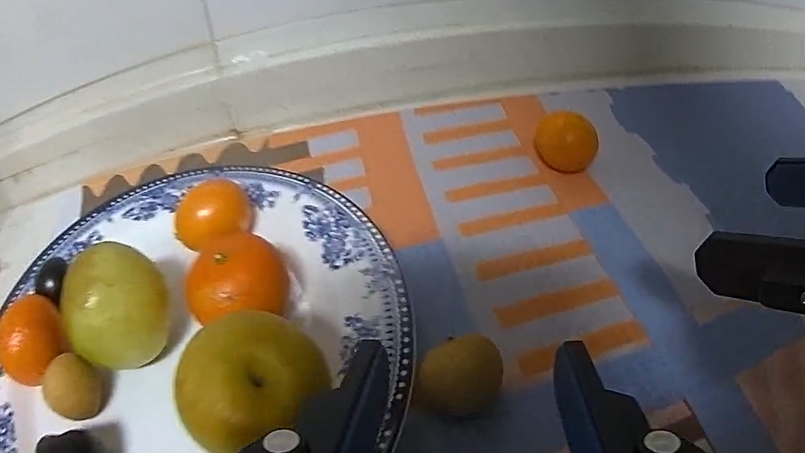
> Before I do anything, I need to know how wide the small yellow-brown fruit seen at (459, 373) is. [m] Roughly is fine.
0.03 metres
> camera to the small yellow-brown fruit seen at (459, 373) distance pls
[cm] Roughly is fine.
14 centimetres
